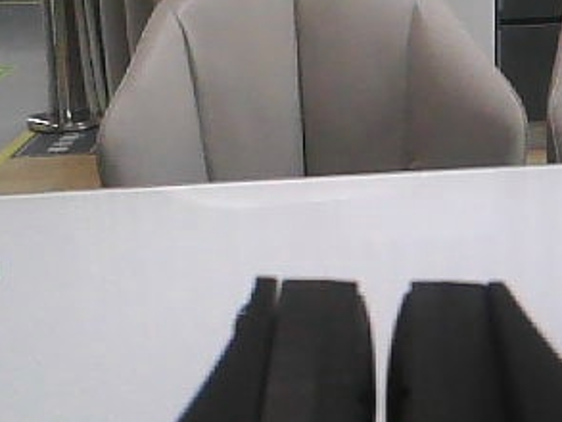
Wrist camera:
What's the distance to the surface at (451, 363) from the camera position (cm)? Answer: 9.7 centimetres
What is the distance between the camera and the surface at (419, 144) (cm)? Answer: 113.2 centimetres
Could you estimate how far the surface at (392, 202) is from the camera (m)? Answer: 0.812 metres
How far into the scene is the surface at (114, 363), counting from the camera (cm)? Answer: 58.6 centimetres
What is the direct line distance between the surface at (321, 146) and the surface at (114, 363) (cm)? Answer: 63.6 centimetres
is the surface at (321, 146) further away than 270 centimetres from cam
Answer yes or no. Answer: No
